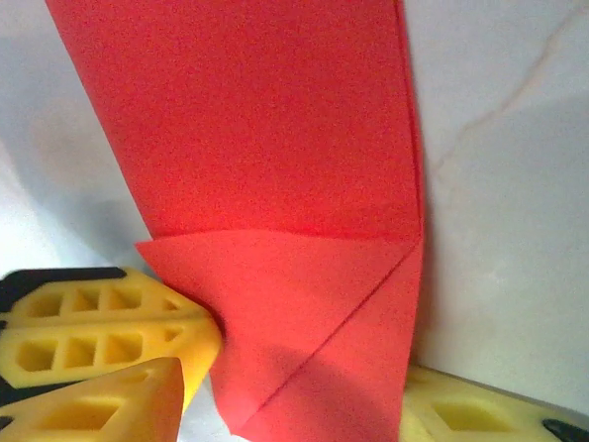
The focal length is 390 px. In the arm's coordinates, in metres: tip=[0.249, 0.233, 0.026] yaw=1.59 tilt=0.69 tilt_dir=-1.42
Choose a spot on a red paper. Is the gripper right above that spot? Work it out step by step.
Red paper: at (257, 119)
Where the gripper would land: (313, 339)
Error right in the picture: about -0.019 m
Error up in the picture: about 0.055 m
Picture right, in the arm's axes = (cos(yaw), sin(yaw)) = (cos(1.59), sin(1.59)) = (-0.019, 1.000)
Picture up, in the arm's axes = (-sin(yaw), cos(yaw)) = (-1.000, -0.019)
Move = error right * picture right + error up * picture up = -0.019 * (-0.019, 1.000) + 0.055 * (-1.000, -0.019) = (-0.055, -0.020) m
Target = tip + move = (0.249, 0.233) + (-0.055, -0.020) = (0.194, 0.213) m
Distance to move = sqrt((-0.055)^2 + (-0.020)^2) = 0.059 m
Lined up (within 0.02 m)? 0.059 >= 0.02, so no
